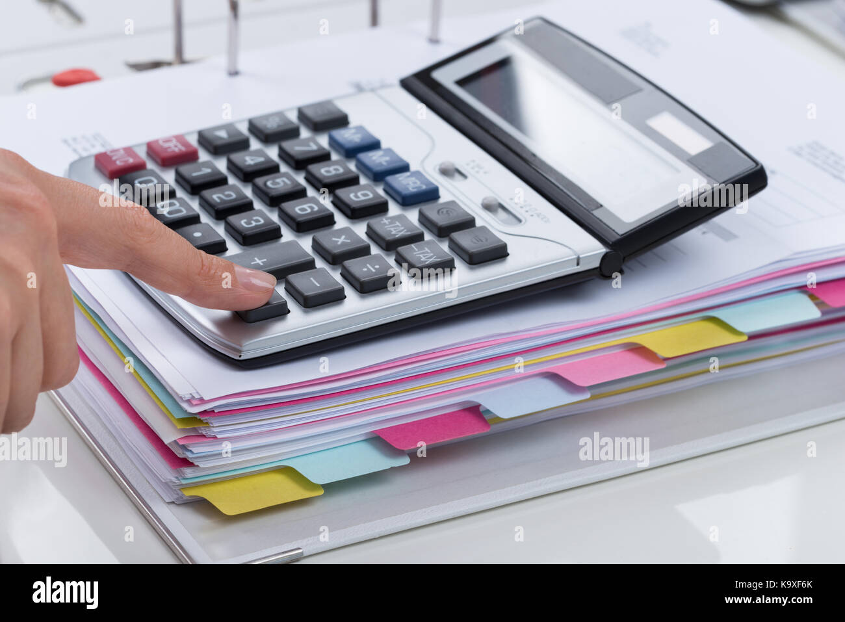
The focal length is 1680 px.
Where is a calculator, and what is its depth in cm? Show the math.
Position in the image: (433, 190)
Opposite edges: (68, 175), (748, 155)
Size in the image = √((748 - 68)² + (175 - 155)²) = 680 px
True size ≈ 19.3 cm
Depth = focal length × true size / size in the image = 1680 × 19.3 / 680 = 47.7 cm
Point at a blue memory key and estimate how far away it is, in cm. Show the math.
Position in the image: (411, 188)
Opposite edges: (385, 185), (439, 192)
Size in the image = √((439 - 385)² + (192 - 185)²) = 54 px
True size ≈ 1.6 cm
Depth = focal length × true size / size in the image = 1680 × 1.6 / 54 = 49.8 cm
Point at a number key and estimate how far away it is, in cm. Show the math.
Position in the image: (252, 227)
Opposite edges: (225, 225), (281, 230)
Size in the image = √((281 - 225)² + (230 - 225)²) = 56 px
True size ≈ 1.5 cm
Depth = focal length × true size / size in the image = 1680 × 1.5 / 56 = 45.0 cm
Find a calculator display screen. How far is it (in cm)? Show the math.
Position in the image: (582, 121)
Opposite edges: (463, 53), (696, 188)
Size in the image = √((696 - 463)² + (188 - 53)²) = 269 px
True size ≈ 8.0 cm
Depth = focal length × true size / size in the image = 1680 × 8.0 / 269 = 50.0 cm
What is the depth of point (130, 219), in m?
0.422
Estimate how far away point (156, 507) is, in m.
0.420
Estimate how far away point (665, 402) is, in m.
0.471
